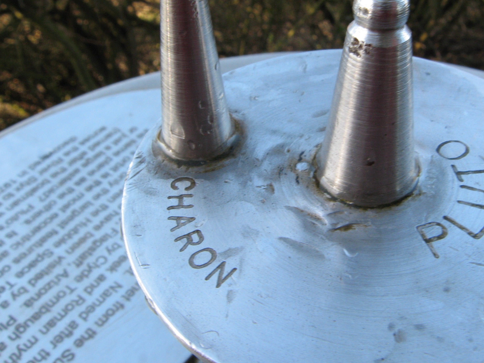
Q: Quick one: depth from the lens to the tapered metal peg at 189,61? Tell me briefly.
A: Estimated at 145 millimeters.
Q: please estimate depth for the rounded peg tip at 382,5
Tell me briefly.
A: Roughly 119 millimeters from the viewpoint.
